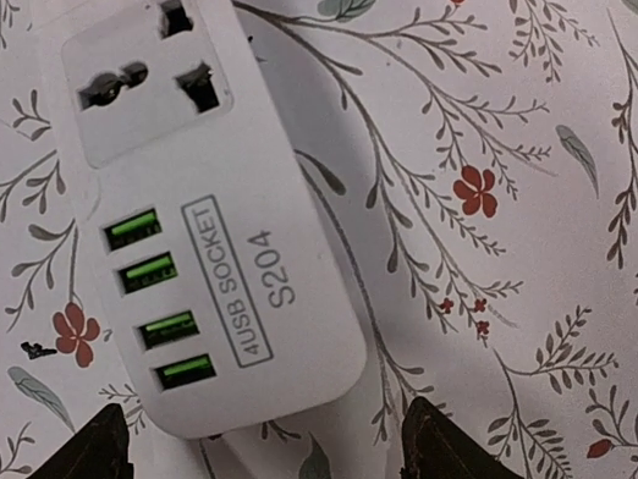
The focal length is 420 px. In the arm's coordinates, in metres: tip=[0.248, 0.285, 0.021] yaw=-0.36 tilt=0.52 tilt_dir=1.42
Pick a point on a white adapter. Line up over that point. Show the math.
White adapter: pixel (237, 331)
Going straight down, the gripper lands at: (270, 405)
Offset right in the image: about -0.002 m
Offset up in the image: about 0.029 m
Image right, in the arm's axes = (cos(yaw), sin(yaw)) = (cos(-0.36), sin(-0.36)) = (0.936, -0.352)
Image up, in the arm's axes = (-sin(yaw), cos(yaw)) = (0.352, 0.936)
Move = offset right * image right + offset up * image up = -0.002 * (0.936, -0.352) + 0.029 * (0.352, 0.936) = (0.008, 0.028) m
New position = tip + move = (0.248, 0.285) + (0.008, 0.028) = (0.256, 0.313) m
Distance to move = sqrt(0.008^2 + 0.028^2) = 0.029 m
Lined up already (within 0.02 m)? 0.029 >= 0.02, so no
